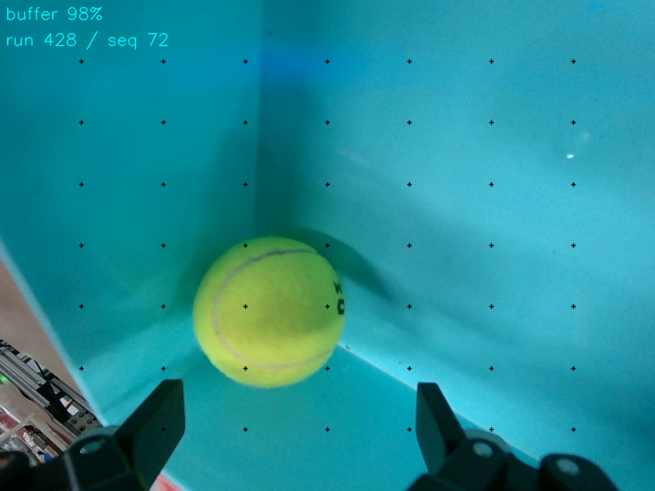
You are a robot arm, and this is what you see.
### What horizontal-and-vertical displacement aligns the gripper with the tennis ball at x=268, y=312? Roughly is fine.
left by 0.01 m, up by 0.04 m

